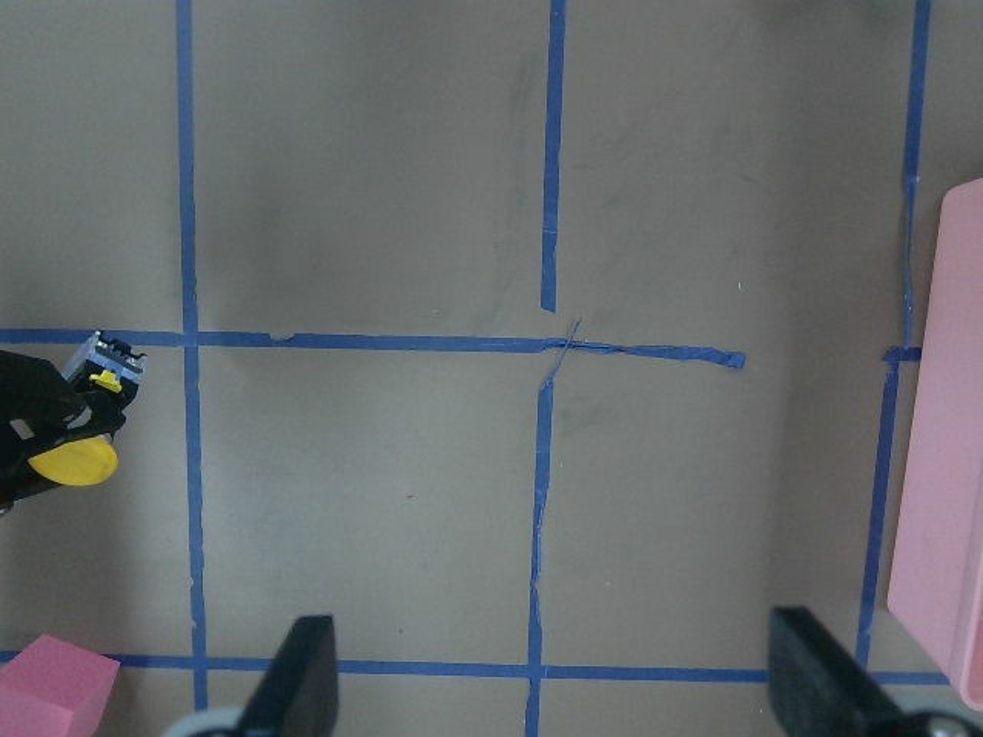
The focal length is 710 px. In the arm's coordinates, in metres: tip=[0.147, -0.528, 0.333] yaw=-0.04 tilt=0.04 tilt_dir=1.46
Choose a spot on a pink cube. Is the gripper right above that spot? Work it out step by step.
Pink cube: pixel (56, 687)
Going straight down, the gripper lands at: (515, 422)
Offset right in the image ≈ -0.304 m
Offset up in the image ≈ -0.161 m
Image right, in the arm's axes = (cos(yaw), sin(yaw)) = (cos(-0.04), sin(-0.04)) = (0.999, -0.040)
Image up, in the arm's axes = (-sin(yaw), cos(yaw)) = (0.040, 0.999)
Move = offset right × image right + offset up × image up = -0.304 × (0.999, -0.040) + (-0.161) × (0.040, 0.999) = (-0.310, -0.149) m
New position = tip + move = (0.147, -0.528) + (-0.310, -0.149) = (-0.163, -0.677) m
Distance to move = √((-0.310)² + (-0.149)²) = 0.344 m
Lined up (within 0.02 m)? 0.344 ≥ 0.02, so no
